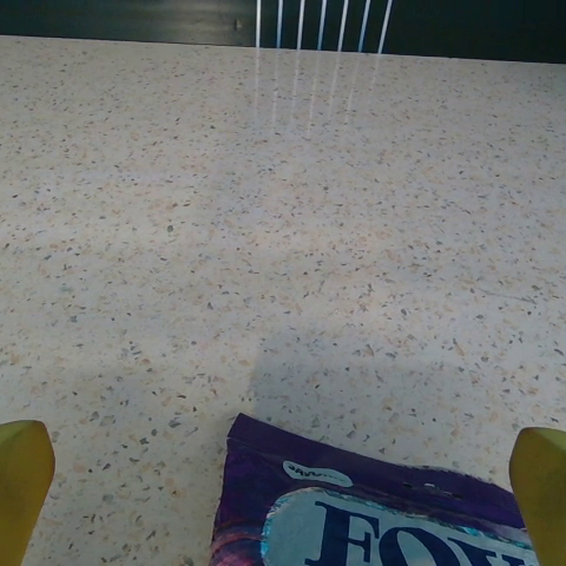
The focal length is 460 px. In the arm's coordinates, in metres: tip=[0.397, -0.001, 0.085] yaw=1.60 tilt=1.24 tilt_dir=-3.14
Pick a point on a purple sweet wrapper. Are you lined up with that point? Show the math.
Purple sweet wrapper: at (367, 519)
Spot straight below the gripper: (268, 520)
Gap right in the picture ≈ 0.028 m
Gap up in the picture ≈ 0.001 m
Picture right, in the arm's axes = (cos(yaw), sin(yaw)) = (cos(1.60), sin(1.60)) = (-0.029, 1.000)
Picture up, in the arm's axes = (-sin(yaw), cos(yaw)) = (-1.000, -0.029)
Move = gap right * picture right + gap up * picture up = 0.028 * (-0.029, 1.000) + 0.001 * (-1.000, -0.029) = (-0.002, 0.028) m
New position = tip + move = (0.397, -0.001) + (-0.002, 0.028) = (0.395, 0.027) m
Distance to move = sqrt((-0.002)^2 + 0.028^2) = 0.028 m
Lined up (within 0.02 m)? 0.028 >= 0.02, so no
